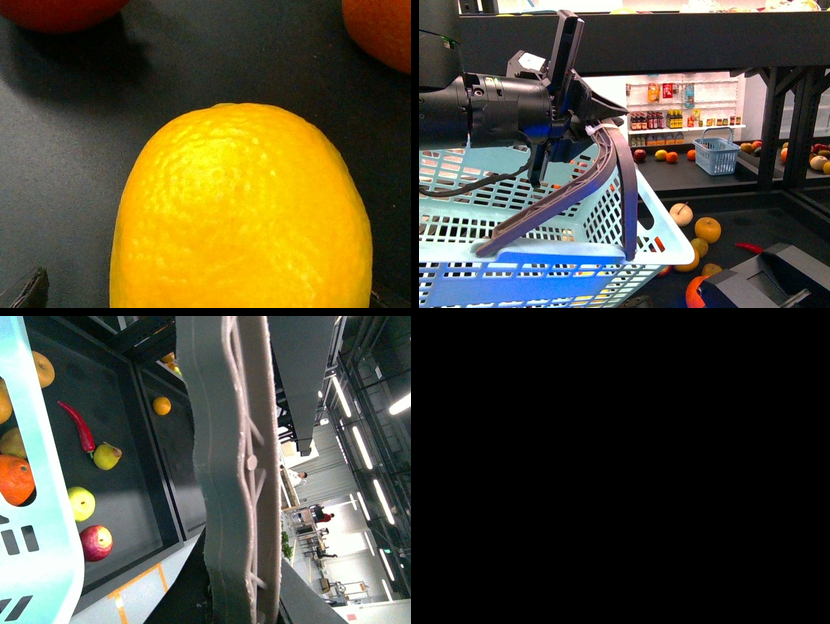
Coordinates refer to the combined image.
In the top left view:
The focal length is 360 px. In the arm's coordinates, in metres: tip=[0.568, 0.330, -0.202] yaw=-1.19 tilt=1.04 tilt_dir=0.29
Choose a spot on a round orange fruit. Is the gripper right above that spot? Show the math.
Round orange fruit: pixel (404, 21)
Where the gripper would land: (189, 280)
Offset right in the image ≈ 0.085 m
Offset up in the image ≈ 0.105 m
Image right, in the arm's axes = (cos(yaw), sin(yaw)) = (cos(-1.19), sin(-1.19)) = (0.372, -0.928)
Image up, in the arm's axes = (-sin(yaw), cos(yaw)) = (0.928, 0.372)
Move = offset right * image right + offset up * image up = 0.085 * (0.372, -0.928) + 0.105 * (0.928, 0.372) = (0.129, -0.040) m
Target = tip + move = (0.568, 0.330) + (0.129, -0.040) = (0.697, 0.290) m
Distance to move = sqrt(0.129^2 + (-0.040)^2) = 0.135 m
Lined up (within 0.02 m)? 0.135 >= 0.02, so no
